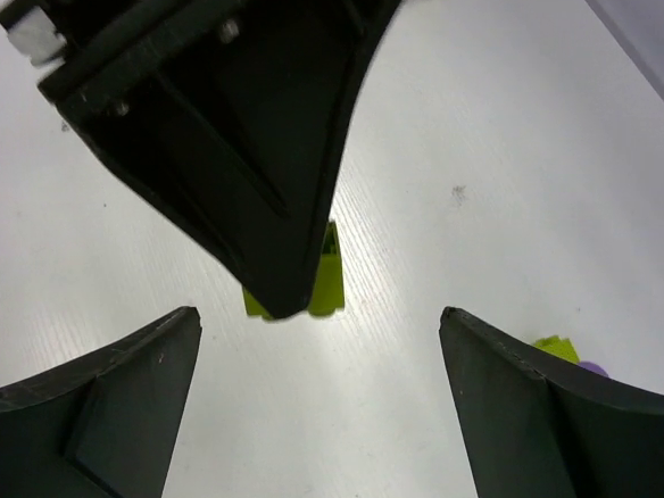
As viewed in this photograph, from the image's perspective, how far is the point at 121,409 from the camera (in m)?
0.092

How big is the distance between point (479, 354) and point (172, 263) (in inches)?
11.63

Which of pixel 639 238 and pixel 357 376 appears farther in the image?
pixel 639 238

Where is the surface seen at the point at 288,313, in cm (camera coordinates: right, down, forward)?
(-1.4, 2.0, 13.7)

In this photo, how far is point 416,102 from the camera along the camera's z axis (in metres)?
0.434

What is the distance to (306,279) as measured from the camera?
0.428 feet

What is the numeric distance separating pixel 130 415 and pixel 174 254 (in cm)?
27.8

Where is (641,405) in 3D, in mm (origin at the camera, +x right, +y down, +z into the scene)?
(46, 23, 68)

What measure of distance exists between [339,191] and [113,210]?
191 millimetres

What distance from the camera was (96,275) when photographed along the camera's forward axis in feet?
1.137

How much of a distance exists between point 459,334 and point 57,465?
100 millimetres

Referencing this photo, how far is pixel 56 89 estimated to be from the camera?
0.086 m

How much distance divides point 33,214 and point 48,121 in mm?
90

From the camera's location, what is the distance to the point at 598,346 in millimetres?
371

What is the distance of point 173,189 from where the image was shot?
0.111 metres

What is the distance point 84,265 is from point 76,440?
12.32 inches

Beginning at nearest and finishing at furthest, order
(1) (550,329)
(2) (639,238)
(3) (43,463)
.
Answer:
(3) (43,463) → (1) (550,329) → (2) (639,238)

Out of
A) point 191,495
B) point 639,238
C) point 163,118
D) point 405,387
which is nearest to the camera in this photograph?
point 163,118

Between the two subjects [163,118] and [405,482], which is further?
[405,482]

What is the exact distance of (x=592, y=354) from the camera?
1.210ft

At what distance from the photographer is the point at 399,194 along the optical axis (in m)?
0.399

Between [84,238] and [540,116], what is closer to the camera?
[84,238]

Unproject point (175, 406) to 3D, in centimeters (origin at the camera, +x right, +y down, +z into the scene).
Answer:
(-4.4, 4.5, 12.5)
